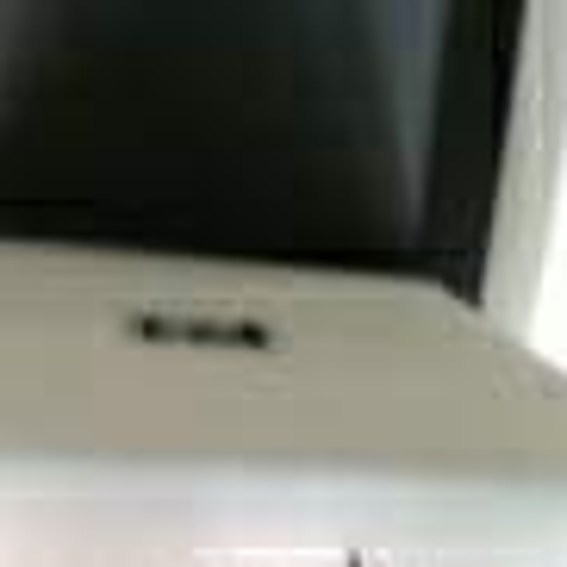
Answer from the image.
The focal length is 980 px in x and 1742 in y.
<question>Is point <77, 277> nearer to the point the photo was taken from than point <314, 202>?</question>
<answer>Yes.</answer>
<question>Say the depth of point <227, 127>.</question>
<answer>~22.1 cm.</answer>
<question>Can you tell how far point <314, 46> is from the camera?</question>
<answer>~21.6 cm.</answer>
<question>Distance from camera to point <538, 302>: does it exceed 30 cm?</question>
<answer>No.</answer>
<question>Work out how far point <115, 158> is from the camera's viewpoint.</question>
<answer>~22.0 cm.</answer>
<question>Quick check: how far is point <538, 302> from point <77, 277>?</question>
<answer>~11.1 cm.</answer>
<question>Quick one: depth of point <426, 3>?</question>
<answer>~21.6 cm.</answer>
